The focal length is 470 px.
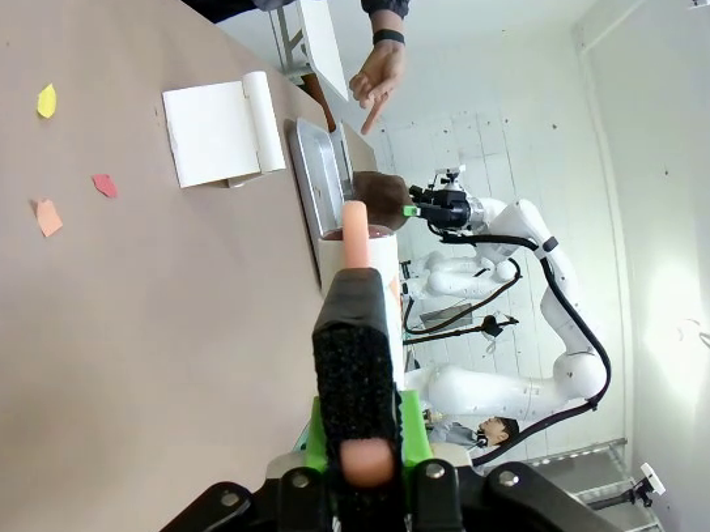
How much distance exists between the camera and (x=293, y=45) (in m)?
1.60

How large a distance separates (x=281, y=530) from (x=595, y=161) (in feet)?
13.87

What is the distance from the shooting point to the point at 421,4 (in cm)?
314.9

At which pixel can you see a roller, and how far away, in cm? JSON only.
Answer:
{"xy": [357, 344], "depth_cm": 10.6}

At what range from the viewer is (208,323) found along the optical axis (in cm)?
45.8

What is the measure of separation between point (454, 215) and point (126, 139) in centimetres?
80.1

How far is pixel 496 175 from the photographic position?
3878 mm

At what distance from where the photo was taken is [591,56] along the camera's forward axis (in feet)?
10.94

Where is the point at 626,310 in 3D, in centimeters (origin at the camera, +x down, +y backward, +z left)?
(34.3, -355.1, -231.2)

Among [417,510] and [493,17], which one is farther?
[493,17]

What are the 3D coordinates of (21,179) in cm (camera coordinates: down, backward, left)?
(-5.9, -24.4, 21.0)

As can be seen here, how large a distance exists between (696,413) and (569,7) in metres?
3.13

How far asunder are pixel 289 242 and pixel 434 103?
355.2 cm

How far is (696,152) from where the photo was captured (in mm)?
2195

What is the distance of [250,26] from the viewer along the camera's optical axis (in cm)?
226.4

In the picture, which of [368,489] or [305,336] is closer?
[368,489]

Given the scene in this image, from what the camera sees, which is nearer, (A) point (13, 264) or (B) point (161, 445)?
(A) point (13, 264)

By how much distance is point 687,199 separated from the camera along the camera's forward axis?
2394 millimetres
